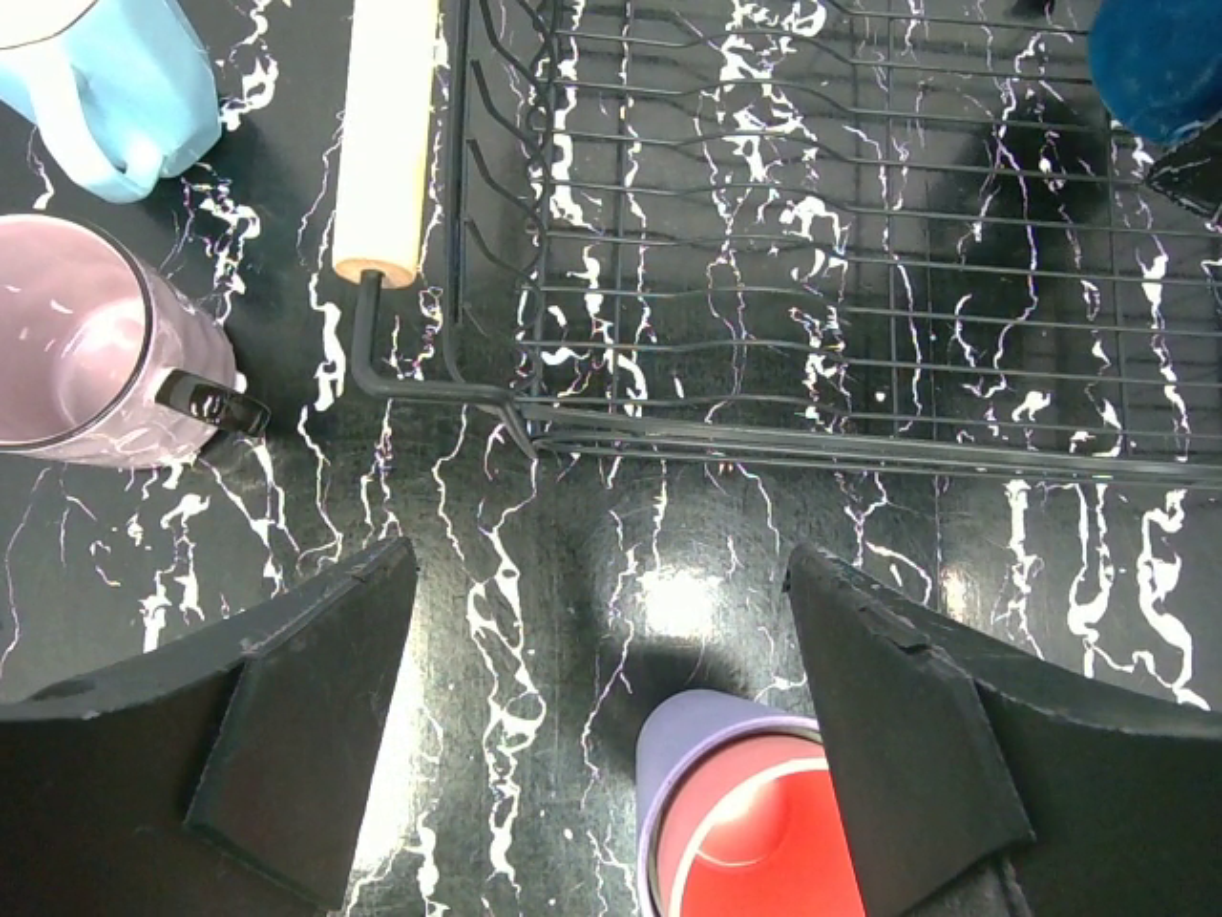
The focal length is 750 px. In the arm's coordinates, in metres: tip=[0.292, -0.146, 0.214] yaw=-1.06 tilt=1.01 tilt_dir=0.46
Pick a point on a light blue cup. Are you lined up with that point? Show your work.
Light blue cup: at (111, 81)
Spot straight below the gripper: (570, 568)
Gap right in the image ≈ -0.180 m
Gap up in the image ≈ 0.179 m
Image right, in the arm's axes = (cos(yaw), sin(yaw)) = (cos(-1.06), sin(-1.06)) = (0.489, -0.872)
Image up, in the arm's axes = (-sin(yaw), cos(yaw)) = (0.872, 0.489)
Move = gap right × image right + gap up × image up = -0.180 × (0.489, -0.872) + 0.179 × (0.872, 0.489) = (0.068, 0.244) m
Target = tip + move = (0.292, -0.146) + (0.068, 0.244) = (0.360, 0.098) m
Distance to move = √(0.068² + 0.244²) = 0.253 m
Lined up (within 0.02 m)? 0.253 ≥ 0.02, so no
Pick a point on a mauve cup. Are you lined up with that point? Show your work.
Mauve cup: at (739, 831)
Spot straight below the gripper: (570, 568)
Gap right in the image ≈ 0.063 m
Gap up in the image ≈ -0.098 m
Image right, in the arm's axes = (cos(yaw), sin(yaw)) = (cos(-1.06), sin(-1.06)) = (0.489, -0.872)
Image up, in the arm's axes = (-sin(yaw), cos(yaw)) = (0.872, 0.489)
Move = gap right × image right + gap up × image up = 0.063 × (0.489, -0.872) + (-0.098) × (0.872, 0.489) = (-0.055, -0.103) m
Target = tip + move = (0.292, -0.146) + (-0.055, -0.103) = (0.237, -0.249) m
Distance to move = √((-0.055)² + (-0.103)²) = 0.117 m
Lined up (within 0.02 m)? 0.117 ≥ 0.02, so no
